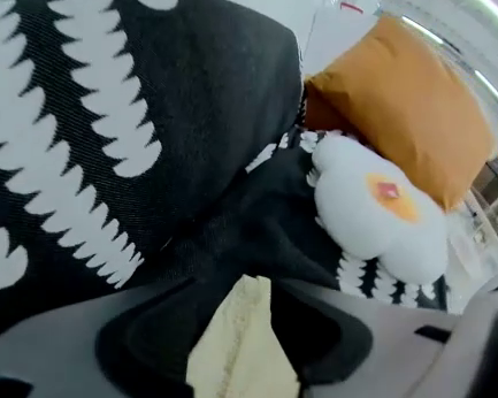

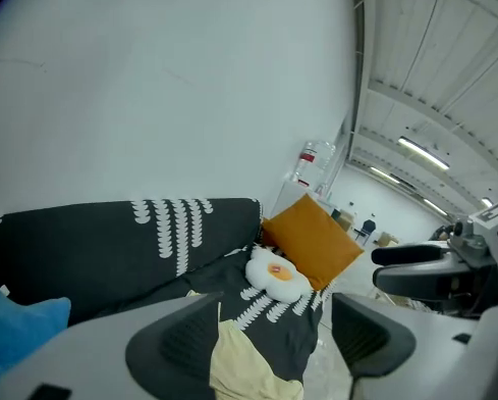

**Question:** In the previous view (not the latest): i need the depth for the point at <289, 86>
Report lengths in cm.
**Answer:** 36.9

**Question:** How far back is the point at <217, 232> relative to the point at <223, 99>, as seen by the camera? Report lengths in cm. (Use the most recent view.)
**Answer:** 13.8

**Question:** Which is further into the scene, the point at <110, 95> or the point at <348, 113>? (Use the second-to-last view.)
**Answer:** point at <348, 113>

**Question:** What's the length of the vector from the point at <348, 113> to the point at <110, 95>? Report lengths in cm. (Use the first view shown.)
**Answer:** 49.5

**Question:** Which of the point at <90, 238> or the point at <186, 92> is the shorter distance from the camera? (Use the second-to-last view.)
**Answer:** point at <90, 238>

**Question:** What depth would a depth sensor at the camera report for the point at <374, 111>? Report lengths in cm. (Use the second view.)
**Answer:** 242.4

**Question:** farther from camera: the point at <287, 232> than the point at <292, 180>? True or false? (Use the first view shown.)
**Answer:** False.

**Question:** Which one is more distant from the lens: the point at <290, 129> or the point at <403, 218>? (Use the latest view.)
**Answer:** point at <403, 218>

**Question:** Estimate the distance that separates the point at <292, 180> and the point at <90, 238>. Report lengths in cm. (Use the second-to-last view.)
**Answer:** 31.6

